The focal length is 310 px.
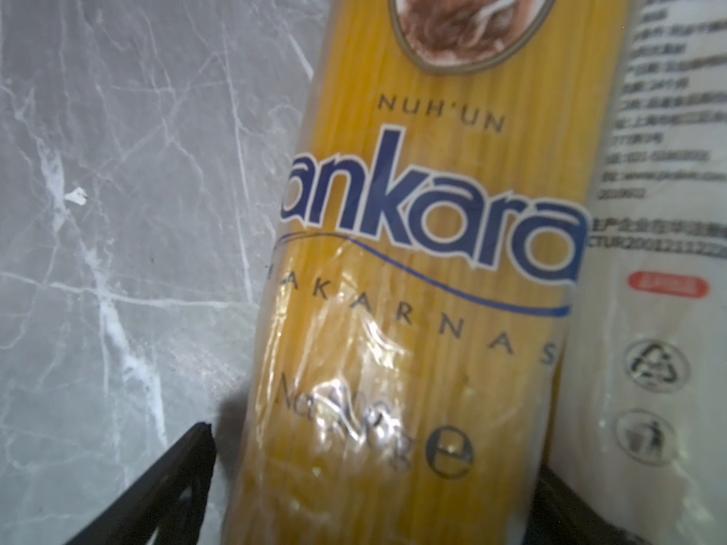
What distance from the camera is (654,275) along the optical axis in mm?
72

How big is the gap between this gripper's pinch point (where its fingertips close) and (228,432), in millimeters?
41

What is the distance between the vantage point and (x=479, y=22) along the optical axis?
0.225 feet

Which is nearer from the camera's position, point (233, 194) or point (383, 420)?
point (383, 420)

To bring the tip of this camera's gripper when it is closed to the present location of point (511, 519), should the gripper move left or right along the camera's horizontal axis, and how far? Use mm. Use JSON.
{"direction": "right", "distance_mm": 35}

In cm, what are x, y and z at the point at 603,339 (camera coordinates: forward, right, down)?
(7.5, 5.6, 1.4)

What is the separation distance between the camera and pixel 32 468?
101mm

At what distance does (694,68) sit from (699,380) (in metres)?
0.066

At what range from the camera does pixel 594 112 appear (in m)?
0.065

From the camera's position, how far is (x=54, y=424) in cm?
10.2

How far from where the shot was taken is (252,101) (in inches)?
4.09

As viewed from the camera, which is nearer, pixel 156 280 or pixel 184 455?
pixel 184 455

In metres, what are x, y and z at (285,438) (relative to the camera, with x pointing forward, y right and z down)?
(0.066, -0.017, 0.033)

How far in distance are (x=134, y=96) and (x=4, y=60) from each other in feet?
0.169

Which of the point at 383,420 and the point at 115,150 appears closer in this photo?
the point at 383,420

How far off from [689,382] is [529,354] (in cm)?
4.0

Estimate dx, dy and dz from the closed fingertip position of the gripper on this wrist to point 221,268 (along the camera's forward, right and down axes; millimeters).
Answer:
(7, -44, -49)

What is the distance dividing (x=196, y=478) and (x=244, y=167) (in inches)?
3.49

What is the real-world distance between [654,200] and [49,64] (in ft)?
0.627

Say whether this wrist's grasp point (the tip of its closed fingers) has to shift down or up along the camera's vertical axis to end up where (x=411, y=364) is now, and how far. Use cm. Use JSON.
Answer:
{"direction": "up", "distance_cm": 3.0}

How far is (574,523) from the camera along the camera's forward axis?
0.063m

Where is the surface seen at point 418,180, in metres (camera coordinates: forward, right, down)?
(0.067, 0.012, -0.019)

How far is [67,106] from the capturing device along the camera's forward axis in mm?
104

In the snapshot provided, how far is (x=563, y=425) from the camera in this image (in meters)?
0.079

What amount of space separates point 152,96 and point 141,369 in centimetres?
8.9
